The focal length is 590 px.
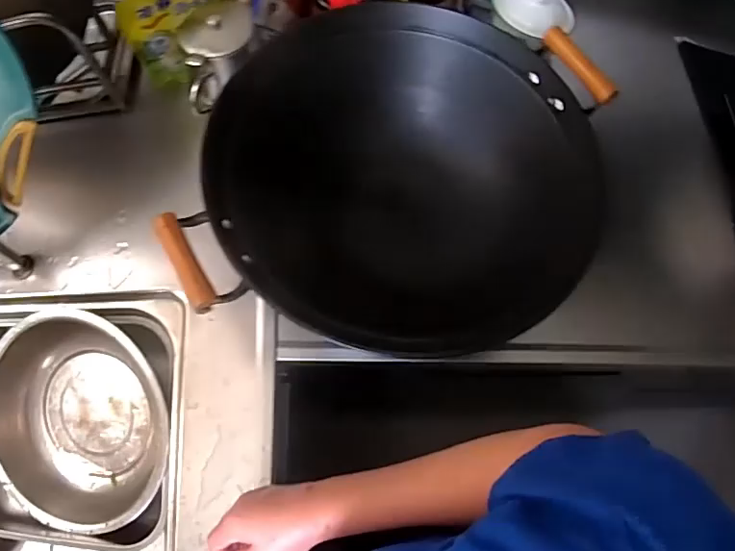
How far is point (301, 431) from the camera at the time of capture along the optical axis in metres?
0.673

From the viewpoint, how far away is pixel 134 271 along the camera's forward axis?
64.7 centimetres

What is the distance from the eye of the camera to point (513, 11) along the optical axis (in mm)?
688

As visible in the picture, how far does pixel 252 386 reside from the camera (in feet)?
2.014

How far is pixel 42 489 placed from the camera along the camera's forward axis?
2.074ft

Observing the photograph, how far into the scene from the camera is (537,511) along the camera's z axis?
26.5cm

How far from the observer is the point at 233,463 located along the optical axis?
59.0 centimetres

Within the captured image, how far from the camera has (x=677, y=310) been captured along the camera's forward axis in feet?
2.627
